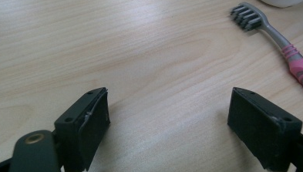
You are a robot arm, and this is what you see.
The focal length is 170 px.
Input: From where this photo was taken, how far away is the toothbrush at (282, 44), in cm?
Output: Depth: 13 cm.
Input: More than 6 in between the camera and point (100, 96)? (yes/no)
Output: no
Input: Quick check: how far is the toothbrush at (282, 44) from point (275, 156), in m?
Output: Somewhere around 0.10 m.
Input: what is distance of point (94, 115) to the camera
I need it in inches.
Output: It's roughly 3 in from the lens.
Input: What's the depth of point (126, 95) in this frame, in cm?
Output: I'd say 11 cm.
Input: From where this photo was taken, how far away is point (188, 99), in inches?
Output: It's 4 in away.
